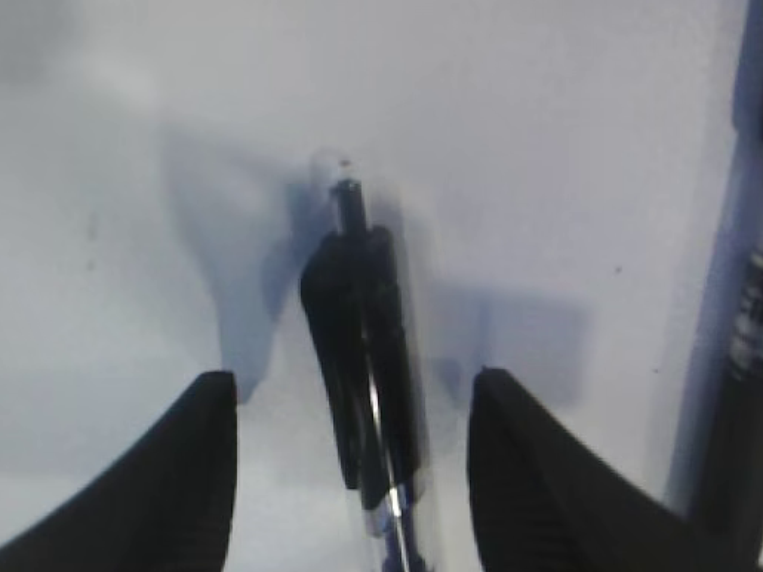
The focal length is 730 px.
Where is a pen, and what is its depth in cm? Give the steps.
Location: (353, 306)
Endpoints: (328, 403), (413, 390)
Size in pixels = sqrt((413 - 328)^2 + (403 - 390)^2) = 86 px
Actual size: about 1.4 cm
Depth = focal length * actual size / size in pixels = 730 * 1.4 / 86 = 11.9 cm
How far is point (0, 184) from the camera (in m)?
0.120
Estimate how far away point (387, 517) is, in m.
0.127
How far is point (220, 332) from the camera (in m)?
0.127
